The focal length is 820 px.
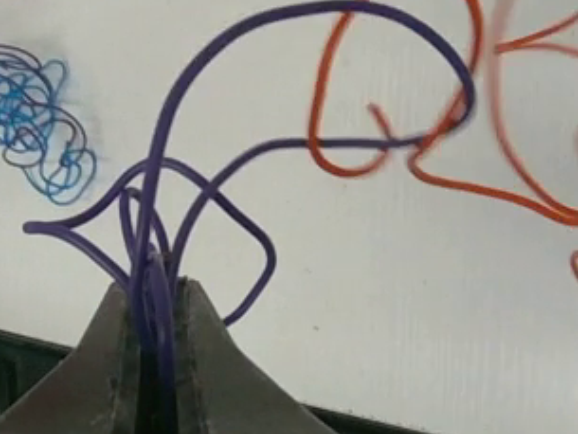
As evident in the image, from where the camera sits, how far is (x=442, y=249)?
15.02 inches

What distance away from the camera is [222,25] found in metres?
0.423

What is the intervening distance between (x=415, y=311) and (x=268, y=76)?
13.5 cm

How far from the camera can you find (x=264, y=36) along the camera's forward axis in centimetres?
41.1

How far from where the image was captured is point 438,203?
1.243 ft

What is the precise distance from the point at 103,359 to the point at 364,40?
307 millimetres

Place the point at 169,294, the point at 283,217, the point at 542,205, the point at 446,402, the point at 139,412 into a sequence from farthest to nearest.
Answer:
the point at 283,217 > the point at 446,402 > the point at 542,205 > the point at 169,294 > the point at 139,412

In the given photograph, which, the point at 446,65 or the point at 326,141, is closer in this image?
the point at 446,65

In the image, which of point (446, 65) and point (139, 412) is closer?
point (139, 412)

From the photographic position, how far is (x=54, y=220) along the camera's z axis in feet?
1.671

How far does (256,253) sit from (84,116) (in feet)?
0.469

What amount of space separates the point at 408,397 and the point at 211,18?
0.215 metres

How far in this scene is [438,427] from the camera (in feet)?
1.301

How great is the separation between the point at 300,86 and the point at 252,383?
323 mm

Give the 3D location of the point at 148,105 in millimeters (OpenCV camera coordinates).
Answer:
(-82, -65, 456)

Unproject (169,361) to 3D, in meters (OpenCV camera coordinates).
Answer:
(-0.015, 0.018, 0.102)

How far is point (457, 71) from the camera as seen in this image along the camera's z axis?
0.366m

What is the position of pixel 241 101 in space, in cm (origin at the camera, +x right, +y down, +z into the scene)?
(-2.7, -6.1, 42.3)

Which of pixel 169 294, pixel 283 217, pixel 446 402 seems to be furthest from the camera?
pixel 283 217

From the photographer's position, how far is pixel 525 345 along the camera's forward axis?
370 mm

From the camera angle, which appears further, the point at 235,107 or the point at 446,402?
the point at 235,107

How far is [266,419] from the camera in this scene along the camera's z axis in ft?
0.272

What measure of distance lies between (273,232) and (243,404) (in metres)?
0.339
